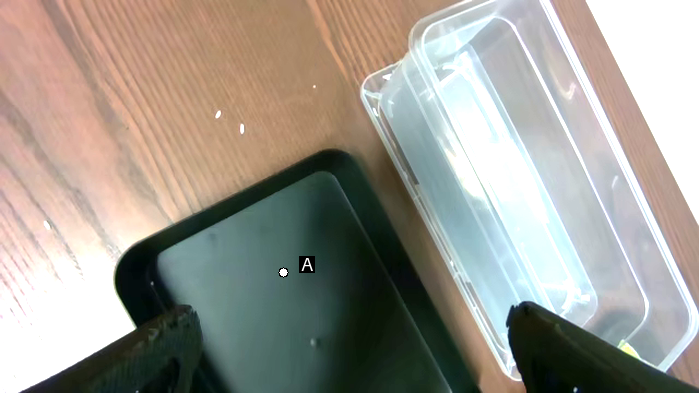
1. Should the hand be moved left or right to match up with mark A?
left
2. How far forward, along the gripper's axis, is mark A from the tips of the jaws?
roughly 16.3 centimeters
